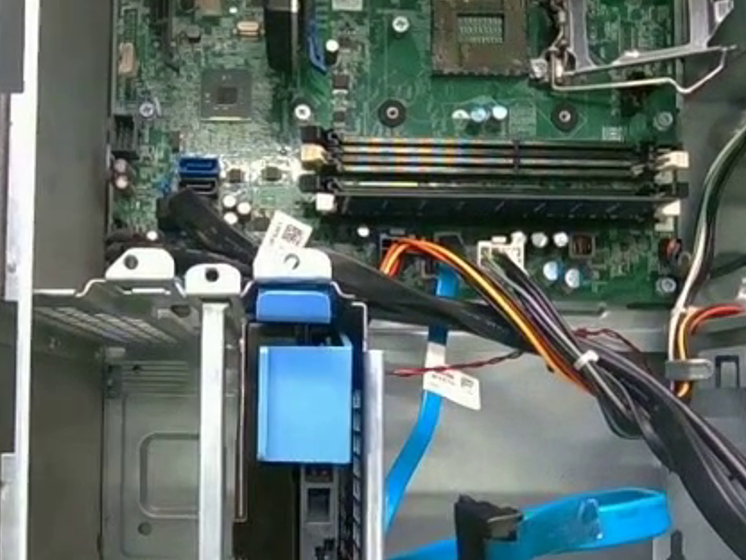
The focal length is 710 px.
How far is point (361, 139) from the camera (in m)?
0.298
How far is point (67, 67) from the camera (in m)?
0.229
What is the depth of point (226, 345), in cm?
16.6
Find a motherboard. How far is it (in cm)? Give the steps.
Position in the image: (352, 85)
Endpoints: (110, 121), (676, 121)
Apparent size = 676 - 110 = 566 px
Physical size ~ 24.2 cm
Depth = focal length * physical size / apparent size = 710 * 24.2 / 566 = 30.4 cm
